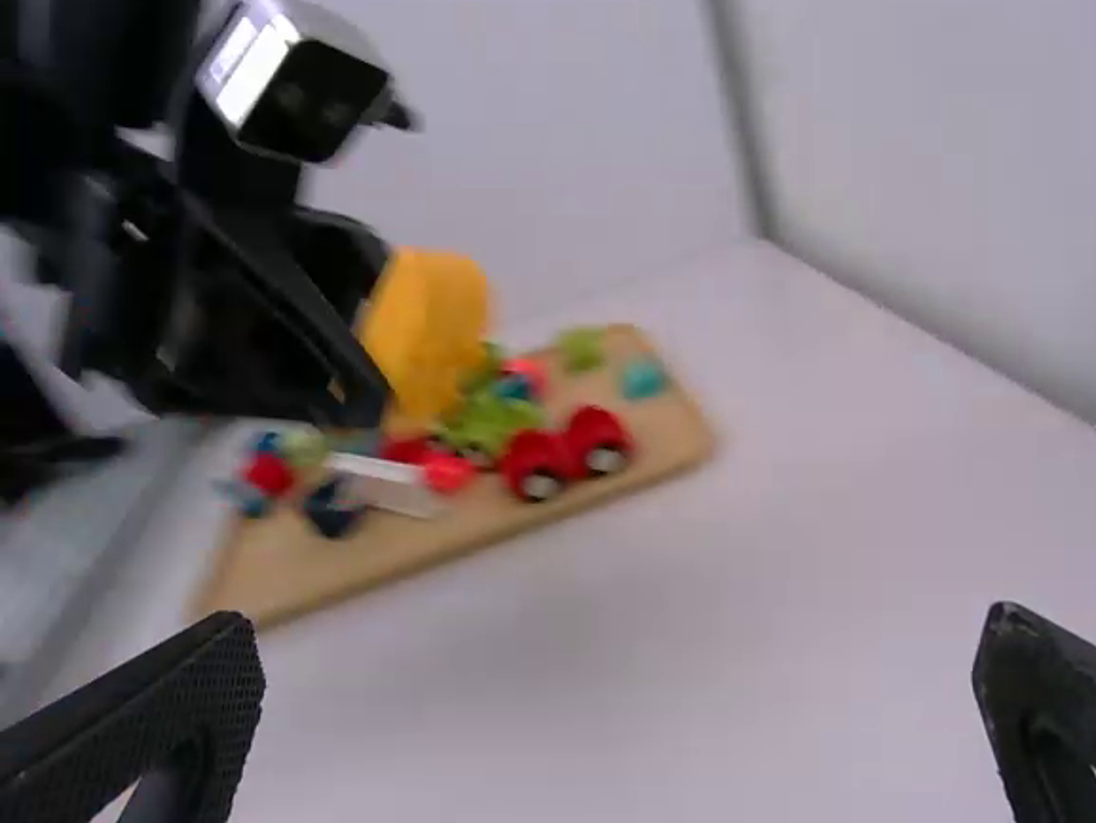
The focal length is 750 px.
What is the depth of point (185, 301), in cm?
22.3
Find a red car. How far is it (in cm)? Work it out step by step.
Location: (542, 460)
Edges: (503, 478), (625, 429)
Size in pixels = sqrt((625 - 503)^2 + (478 - 429)^2) = 131 px
Actual size ≈ 9.0 cm
Distance from the camera = focal length * actual size / size in pixels = 750 * 9.0 / 131 = 51.5 cm
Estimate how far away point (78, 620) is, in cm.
53.3
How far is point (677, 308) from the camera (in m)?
0.763
